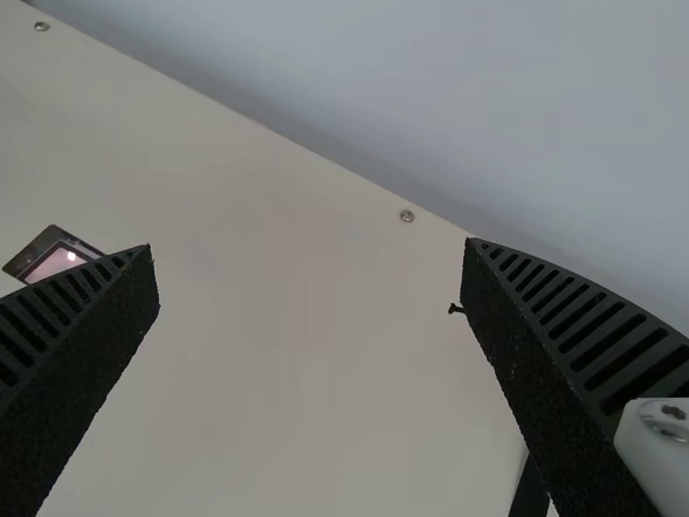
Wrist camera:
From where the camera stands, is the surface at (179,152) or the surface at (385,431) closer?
surface at (385,431)
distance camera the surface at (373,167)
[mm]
494
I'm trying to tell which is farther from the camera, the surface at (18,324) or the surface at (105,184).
surface at (105,184)
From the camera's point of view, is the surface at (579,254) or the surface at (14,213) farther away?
surface at (579,254)
